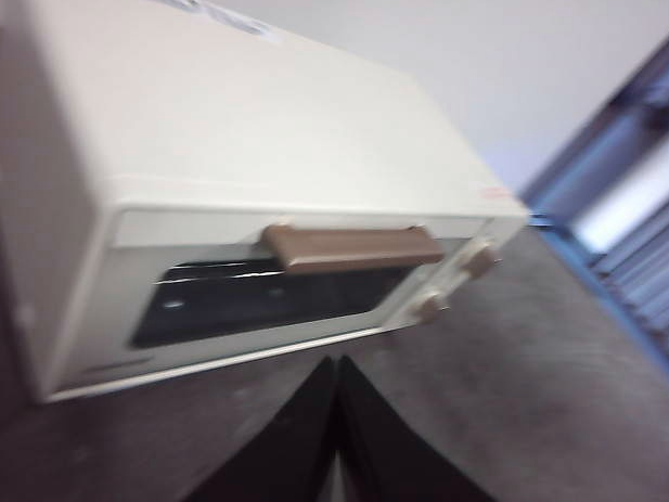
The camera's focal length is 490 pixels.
From the lens, the surface at (81, 278) is about 23.0 centimeters away.
The depth of the surface at (87, 252) is 21.8 centimeters.
Weighing the surface at (292, 110) against the surface at (615, 26) for camera distance, the nearer is the surface at (292, 110).
